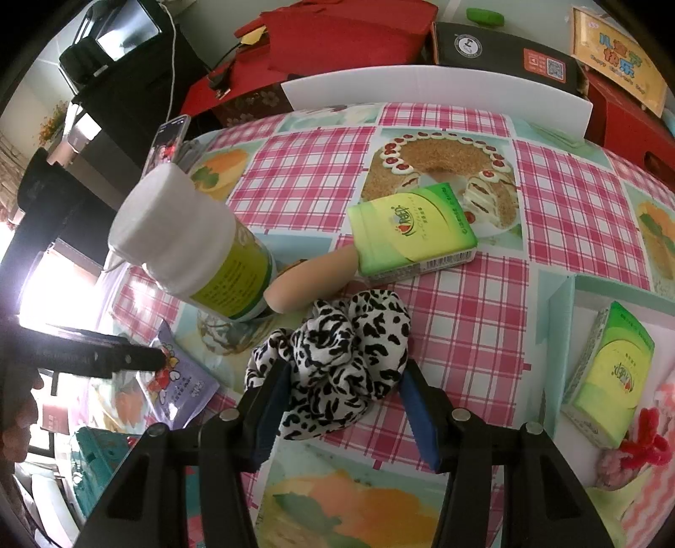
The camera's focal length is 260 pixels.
(1) Tell me the distance from the viewpoint to point (422,232). (Unit: m) A rough figure will do. Number only.
Solution: 0.13
(2) Tell me the distance from the viewpoint to point (497,183). (Unit: m) A rough figure will do. Number only.
Solution: 0.15
(3) Tell me the distance from the viewpoint to point (217,292). (Unit: m) A rough figure will do. Number only.
Solution: 0.12
(4) Tell me the distance from the viewpoint to point (314,389). (Unit: m) A rough figure will do. Number only.
Solution: 0.10
(5) Tell me the distance from the viewpoint to point (397,432). (Unit: m) A rough figure will do. Number only.
Solution: 0.11
(6) Tell me the distance from the viewpoint to point (197,353). (Unit: m) A rough figure will do. Number only.
Solution: 0.17
(7) Find out if point (397,182) is farther than 0.37 metres from the camera
(yes/no)
Solution: no
(8) How far off is point (397,182) from point (497,183) (m)? A rough figure will do. Number only.
Solution: 0.07
